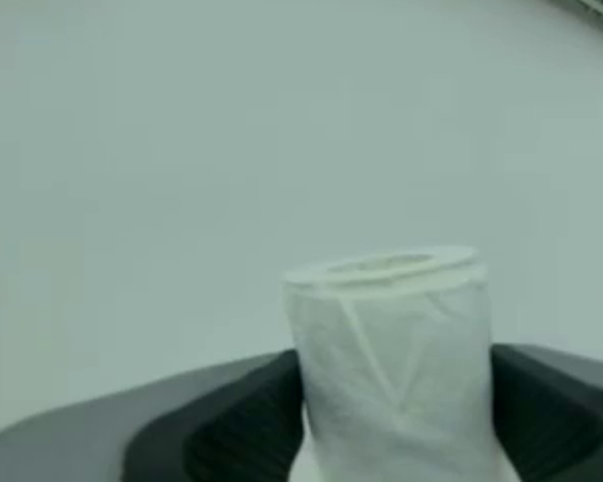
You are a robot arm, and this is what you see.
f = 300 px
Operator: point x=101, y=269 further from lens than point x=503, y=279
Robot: Nope.
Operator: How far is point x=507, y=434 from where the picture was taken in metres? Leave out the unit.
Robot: 0.086
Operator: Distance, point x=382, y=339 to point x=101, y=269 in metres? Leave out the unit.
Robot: 0.442
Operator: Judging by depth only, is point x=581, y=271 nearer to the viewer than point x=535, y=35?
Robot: Yep.
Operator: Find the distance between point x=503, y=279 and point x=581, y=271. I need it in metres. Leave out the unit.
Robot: 0.263
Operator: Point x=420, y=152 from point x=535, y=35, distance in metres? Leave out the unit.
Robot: 0.890
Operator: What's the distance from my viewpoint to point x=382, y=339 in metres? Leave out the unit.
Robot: 0.093
